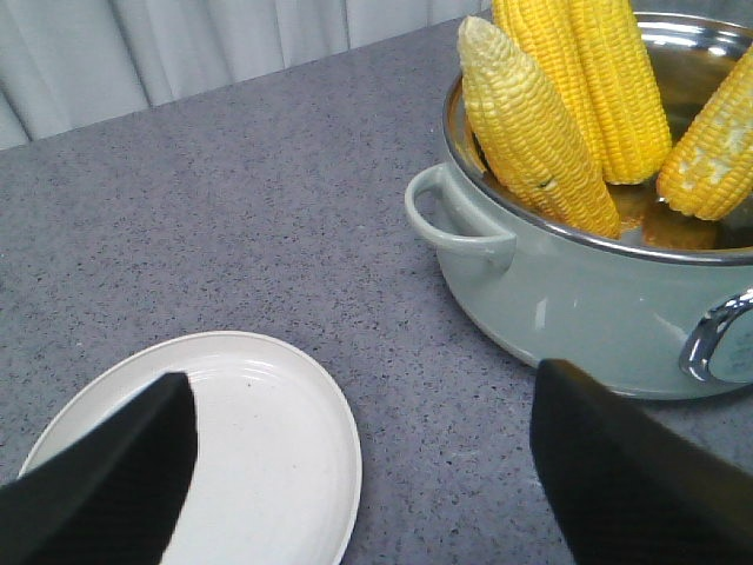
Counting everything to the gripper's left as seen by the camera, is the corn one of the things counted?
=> no
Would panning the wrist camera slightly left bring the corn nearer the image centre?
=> no
